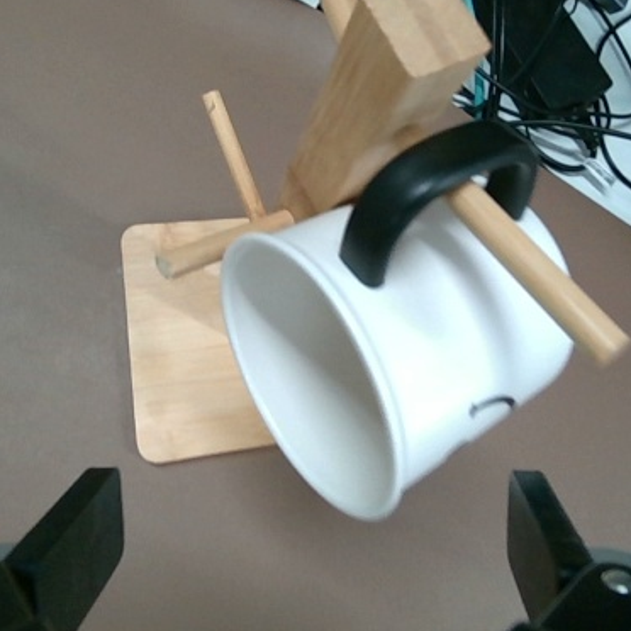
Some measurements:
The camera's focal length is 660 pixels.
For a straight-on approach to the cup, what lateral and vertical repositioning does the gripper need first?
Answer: Right 1.9 centimeters, up 4.0 centimeters
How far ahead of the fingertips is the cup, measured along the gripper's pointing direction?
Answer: 1.4 centimeters
